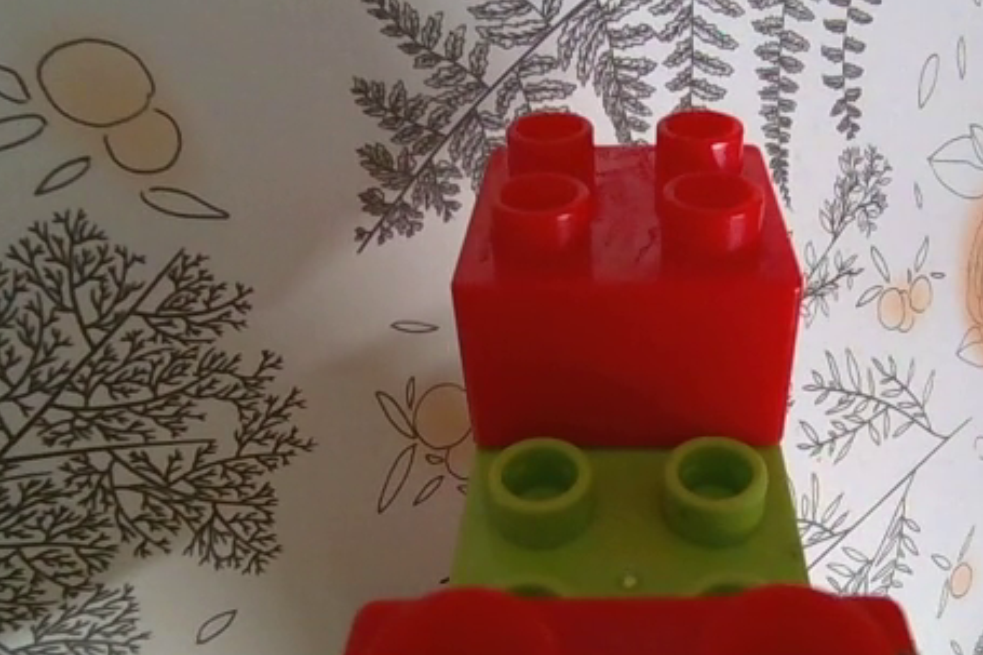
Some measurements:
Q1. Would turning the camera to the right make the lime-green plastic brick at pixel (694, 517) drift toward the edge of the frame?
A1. No

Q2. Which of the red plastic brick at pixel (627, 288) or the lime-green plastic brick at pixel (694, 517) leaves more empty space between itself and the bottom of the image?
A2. The red plastic brick

